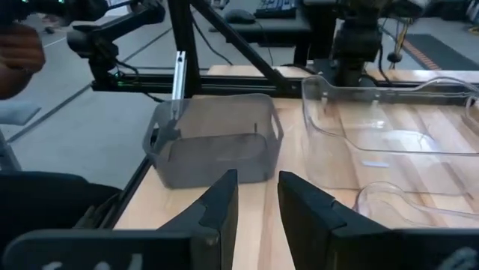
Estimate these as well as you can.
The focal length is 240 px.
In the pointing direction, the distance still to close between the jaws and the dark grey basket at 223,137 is 33.1 centimetres.
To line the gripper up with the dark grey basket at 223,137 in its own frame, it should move 3.9 centimetres to the left and 10.7 centimetres down.
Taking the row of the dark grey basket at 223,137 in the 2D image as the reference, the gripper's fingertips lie below it.
